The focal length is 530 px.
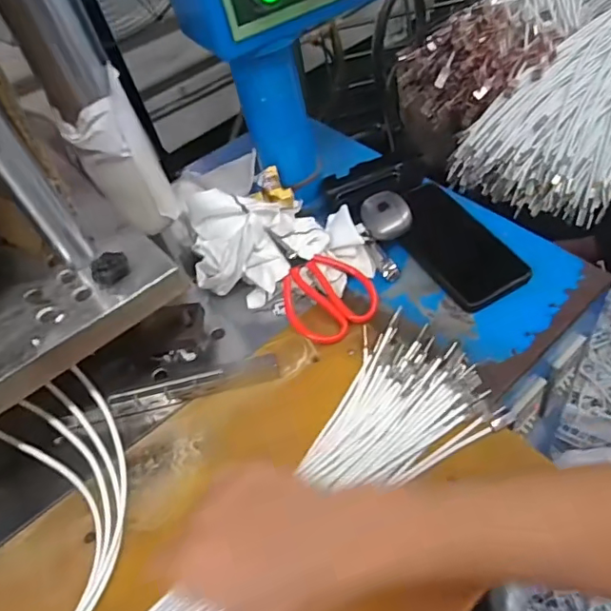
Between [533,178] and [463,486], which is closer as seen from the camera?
[463,486]

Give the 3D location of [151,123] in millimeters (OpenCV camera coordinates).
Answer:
(-422, -515, 1567)

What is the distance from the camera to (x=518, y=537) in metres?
0.33

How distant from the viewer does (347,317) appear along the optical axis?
473 mm

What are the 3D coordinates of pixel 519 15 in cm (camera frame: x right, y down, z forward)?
(27.0, -36.5, 63.8)

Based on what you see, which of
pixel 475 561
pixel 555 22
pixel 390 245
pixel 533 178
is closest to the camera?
pixel 475 561

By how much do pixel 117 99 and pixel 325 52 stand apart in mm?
1624

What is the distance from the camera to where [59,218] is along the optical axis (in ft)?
1.25

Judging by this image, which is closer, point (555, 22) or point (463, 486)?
point (463, 486)

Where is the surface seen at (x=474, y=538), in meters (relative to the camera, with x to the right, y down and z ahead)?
(0.112, 0.153, 0.338)

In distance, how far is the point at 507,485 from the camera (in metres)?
0.35

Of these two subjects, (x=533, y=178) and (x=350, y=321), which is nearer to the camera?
(x=350, y=321)

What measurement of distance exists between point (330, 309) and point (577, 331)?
0.23 m

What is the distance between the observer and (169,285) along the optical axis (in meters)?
0.40

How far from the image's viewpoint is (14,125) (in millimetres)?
342

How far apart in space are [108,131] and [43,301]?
0.13 meters

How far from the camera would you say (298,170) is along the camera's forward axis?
0.55 m

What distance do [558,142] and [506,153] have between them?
0.06 meters

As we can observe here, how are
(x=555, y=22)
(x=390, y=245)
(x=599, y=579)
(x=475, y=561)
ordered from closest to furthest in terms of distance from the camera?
1. (x=599, y=579)
2. (x=475, y=561)
3. (x=390, y=245)
4. (x=555, y=22)

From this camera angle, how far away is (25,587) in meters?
0.39

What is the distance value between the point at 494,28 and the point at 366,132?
1.15 meters

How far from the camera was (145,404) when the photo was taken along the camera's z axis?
0.45 meters

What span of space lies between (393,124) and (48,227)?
1.43m
